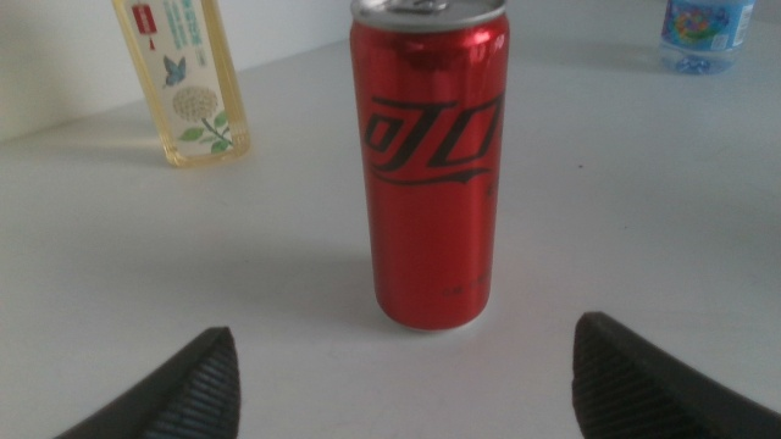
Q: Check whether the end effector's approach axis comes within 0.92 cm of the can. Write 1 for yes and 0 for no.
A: 0
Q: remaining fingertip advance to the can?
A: about 9.5 cm
